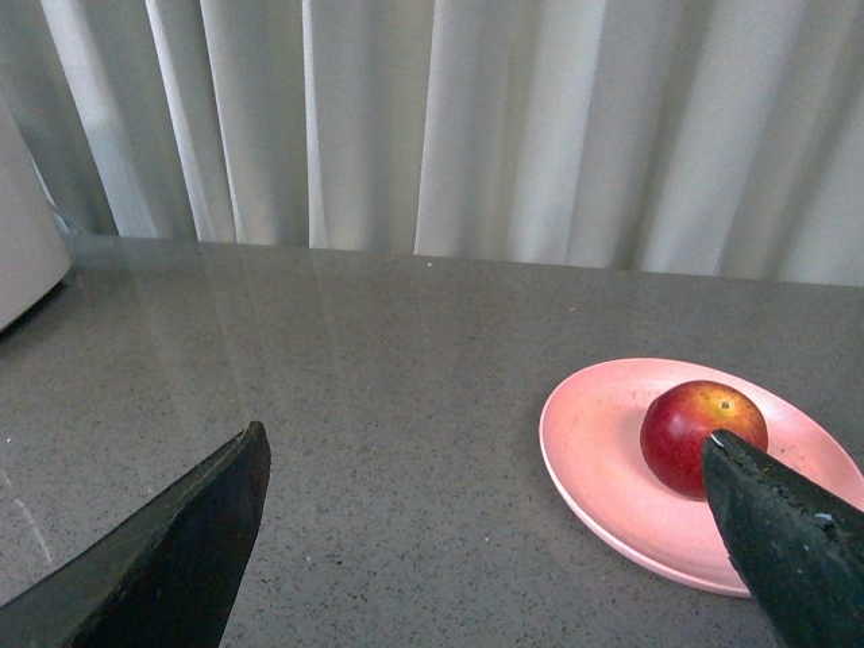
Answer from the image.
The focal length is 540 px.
how far forward along the approach axis is the apple relative to the finger tips
(in cm) Tell me briefly.
20.5 centimeters.
Is the plate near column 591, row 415 less than 29 centimeters from where the fingers end?
no
Is the apple located on the left relative to the gripper in this image?
no
